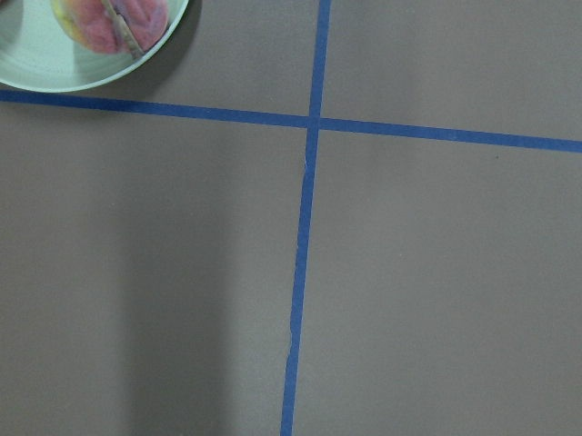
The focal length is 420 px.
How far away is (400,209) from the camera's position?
0.378 m

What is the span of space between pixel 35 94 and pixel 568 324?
52.3cm

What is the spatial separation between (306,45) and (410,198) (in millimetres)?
164

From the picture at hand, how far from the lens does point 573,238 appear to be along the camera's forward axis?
1.261 ft

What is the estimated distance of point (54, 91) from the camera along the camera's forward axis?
33.6cm

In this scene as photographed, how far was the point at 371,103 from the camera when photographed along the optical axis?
374 mm

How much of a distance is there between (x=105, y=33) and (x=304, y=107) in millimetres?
167

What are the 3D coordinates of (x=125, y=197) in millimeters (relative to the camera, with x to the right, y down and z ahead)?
(-146, -17, 370)

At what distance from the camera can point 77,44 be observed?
14.04 inches

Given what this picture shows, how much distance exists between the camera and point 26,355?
37.2cm

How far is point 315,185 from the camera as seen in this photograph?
0.375 metres

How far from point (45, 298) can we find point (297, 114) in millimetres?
276

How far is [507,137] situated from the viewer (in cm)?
37.9

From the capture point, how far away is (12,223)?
36.7 cm

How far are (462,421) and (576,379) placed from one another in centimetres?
11.5

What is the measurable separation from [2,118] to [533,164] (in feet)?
1.554

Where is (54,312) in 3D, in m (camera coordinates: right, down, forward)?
(-0.210, 0.086, 0.371)

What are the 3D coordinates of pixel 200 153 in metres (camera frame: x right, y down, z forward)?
(-0.080, -0.055, 0.371)
